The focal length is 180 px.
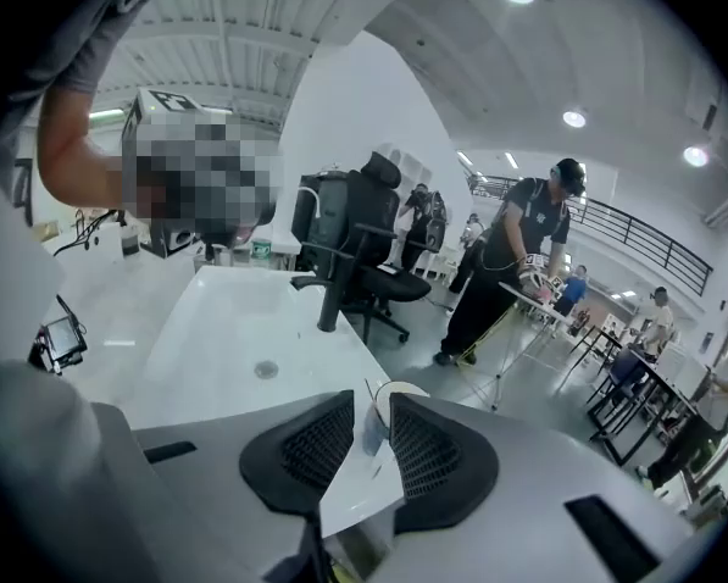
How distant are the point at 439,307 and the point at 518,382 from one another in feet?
4.071

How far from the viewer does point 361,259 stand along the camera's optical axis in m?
0.963

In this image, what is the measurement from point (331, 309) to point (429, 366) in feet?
3.453

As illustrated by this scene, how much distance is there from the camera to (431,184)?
116.66 inches

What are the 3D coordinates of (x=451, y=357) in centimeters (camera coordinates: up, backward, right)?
(-51.0, -128.2, 67.6)

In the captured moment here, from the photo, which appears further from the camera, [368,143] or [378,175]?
[368,143]

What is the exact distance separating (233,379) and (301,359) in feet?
0.421

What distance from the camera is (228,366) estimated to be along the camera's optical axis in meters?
0.269

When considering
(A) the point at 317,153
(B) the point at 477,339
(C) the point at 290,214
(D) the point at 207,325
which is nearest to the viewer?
(D) the point at 207,325

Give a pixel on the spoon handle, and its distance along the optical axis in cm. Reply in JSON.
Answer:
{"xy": [368, 394], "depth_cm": 29.1}

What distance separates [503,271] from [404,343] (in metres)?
0.853

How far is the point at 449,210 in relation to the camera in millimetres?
3503

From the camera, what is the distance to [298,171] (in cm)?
135.8

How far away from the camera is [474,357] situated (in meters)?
1.296

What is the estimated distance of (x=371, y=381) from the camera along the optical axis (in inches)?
12.52

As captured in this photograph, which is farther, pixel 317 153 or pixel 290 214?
pixel 317 153

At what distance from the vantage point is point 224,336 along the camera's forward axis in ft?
1.057

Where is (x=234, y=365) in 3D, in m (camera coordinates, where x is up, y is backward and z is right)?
(-0.128, -0.276, -0.230)
